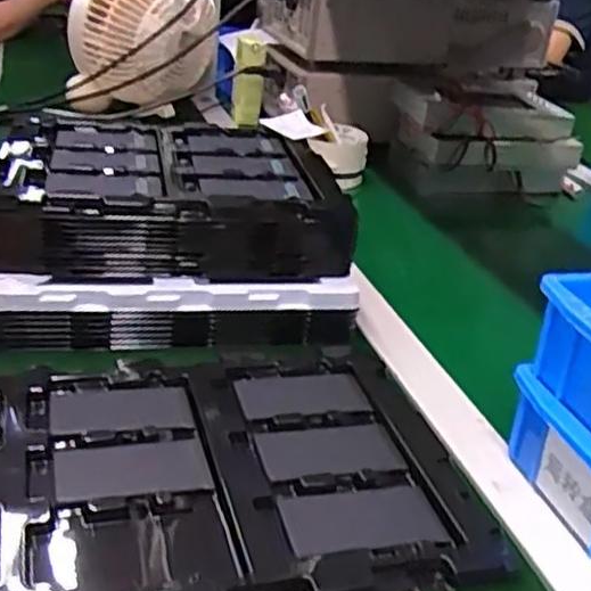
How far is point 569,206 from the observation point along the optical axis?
1.00 meters

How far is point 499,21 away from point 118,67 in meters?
0.51

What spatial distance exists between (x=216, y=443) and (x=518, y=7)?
2.643ft

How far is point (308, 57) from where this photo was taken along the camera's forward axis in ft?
3.38

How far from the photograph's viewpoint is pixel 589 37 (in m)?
1.83

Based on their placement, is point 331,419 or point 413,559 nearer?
point 413,559

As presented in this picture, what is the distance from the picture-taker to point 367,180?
973 millimetres

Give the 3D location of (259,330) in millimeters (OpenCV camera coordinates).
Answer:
(-28, 27, 598)

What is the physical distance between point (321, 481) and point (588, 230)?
0.69 meters

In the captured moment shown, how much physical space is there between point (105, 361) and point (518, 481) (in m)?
0.29

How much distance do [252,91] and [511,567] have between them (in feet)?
2.79

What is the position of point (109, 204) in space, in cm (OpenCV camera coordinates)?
(-13.5, -6.6, 56.1)

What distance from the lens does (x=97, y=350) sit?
568 mm

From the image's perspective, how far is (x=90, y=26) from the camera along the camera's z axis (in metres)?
1.01

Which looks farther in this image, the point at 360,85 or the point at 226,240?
the point at 360,85

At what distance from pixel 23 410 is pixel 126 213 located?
0.16 meters

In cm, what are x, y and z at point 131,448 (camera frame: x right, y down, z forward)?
(-9.9, 9.2, 47.1)

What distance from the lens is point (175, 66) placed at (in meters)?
1.04

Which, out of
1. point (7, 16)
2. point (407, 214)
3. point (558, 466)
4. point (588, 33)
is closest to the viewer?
point (558, 466)

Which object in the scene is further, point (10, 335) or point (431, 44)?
point (431, 44)

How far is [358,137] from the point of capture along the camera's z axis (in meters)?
0.96

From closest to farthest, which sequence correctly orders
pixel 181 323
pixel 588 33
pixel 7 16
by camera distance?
1. pixel 181 323
2. pixel 7 16
3. pixel 588 33

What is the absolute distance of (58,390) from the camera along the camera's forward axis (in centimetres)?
51.0
